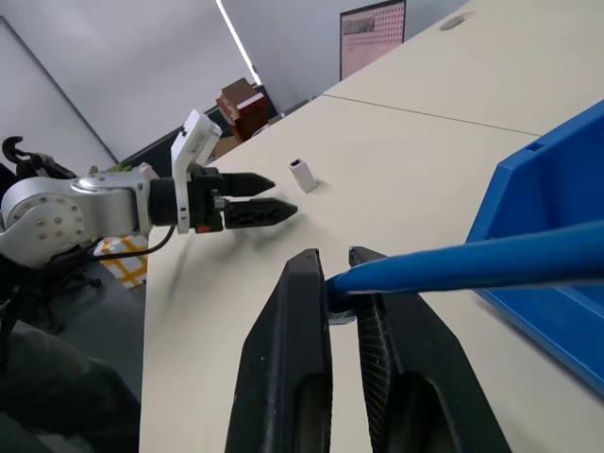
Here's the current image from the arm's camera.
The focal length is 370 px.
distance camera to the spot at <197, 285>	15 in.
the spot at <178, 161> observed depth	13 in.
camera-to-spot at <38, 234> distance	12 in.
depth at the spot at <55, 182>	13 in.
the spot at <586, 230> distance from lens	2 in.
the spot at <210, 245> depth	17 in.
dist the spot at <210, 245> to the spot at <178, 161>	5 in.
